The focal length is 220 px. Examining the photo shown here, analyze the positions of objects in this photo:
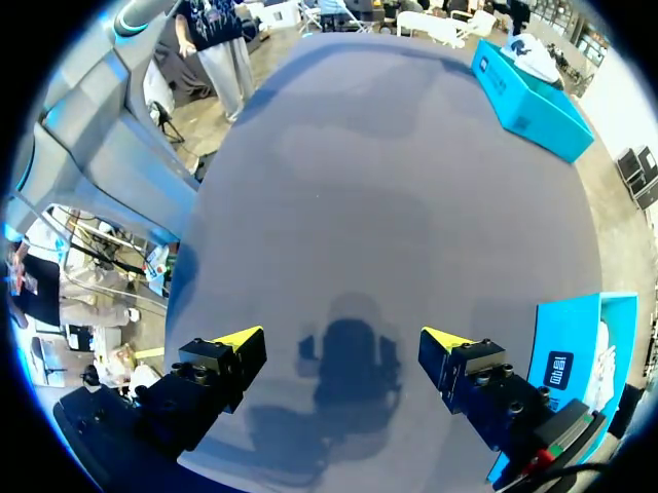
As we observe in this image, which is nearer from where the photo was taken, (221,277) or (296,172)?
(221,277)

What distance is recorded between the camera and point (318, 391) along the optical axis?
9.72 inches

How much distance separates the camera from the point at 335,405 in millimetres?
240

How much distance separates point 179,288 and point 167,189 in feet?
1.365

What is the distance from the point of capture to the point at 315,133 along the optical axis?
0.362 m

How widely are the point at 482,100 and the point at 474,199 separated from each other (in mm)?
370

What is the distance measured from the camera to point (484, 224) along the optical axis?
293 mm

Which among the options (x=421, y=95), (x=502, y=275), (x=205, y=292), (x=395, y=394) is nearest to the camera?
(x=395, y=394)

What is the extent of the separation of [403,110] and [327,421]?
1.871 ft

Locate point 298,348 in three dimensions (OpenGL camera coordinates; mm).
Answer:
(-60, -129, -265)

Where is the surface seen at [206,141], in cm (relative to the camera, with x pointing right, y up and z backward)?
(-119.2, 96.8, -141.9)

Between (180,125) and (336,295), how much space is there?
8.912ft

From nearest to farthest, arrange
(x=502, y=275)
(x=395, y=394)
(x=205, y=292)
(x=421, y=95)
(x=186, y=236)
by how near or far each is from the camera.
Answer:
(x=395, y=394)
(x=502, y=275)
(x=205, y=292)
(x=186, y=236)
(x=421, y=95)

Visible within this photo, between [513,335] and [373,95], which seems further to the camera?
[373,95]

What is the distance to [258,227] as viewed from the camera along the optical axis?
31.5cm

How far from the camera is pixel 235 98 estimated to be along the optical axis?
123.0 cm

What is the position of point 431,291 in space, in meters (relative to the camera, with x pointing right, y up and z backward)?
(0.119, -0.053, -0.274)

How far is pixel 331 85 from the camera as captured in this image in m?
0.409

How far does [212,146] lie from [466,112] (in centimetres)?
177.5

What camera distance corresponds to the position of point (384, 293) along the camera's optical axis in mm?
278

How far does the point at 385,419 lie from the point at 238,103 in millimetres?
2009

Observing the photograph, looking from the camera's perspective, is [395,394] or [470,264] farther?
[470,264]

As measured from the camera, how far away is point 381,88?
39.6 centimetres
